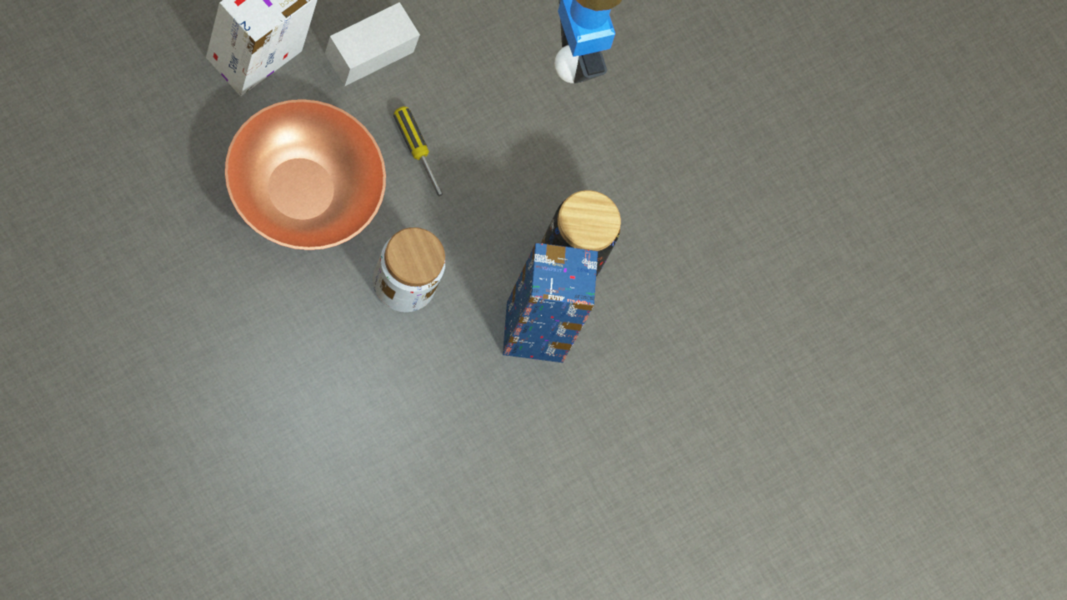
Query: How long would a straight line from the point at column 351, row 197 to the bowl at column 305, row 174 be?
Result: 0.06 meters
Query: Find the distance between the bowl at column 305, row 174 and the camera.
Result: 4.77 meters
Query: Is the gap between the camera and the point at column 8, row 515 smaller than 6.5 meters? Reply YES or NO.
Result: YES
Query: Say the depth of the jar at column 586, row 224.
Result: 4.68 meters
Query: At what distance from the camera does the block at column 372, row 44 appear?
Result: 4.79 meters
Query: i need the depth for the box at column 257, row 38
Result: 4.64 meters
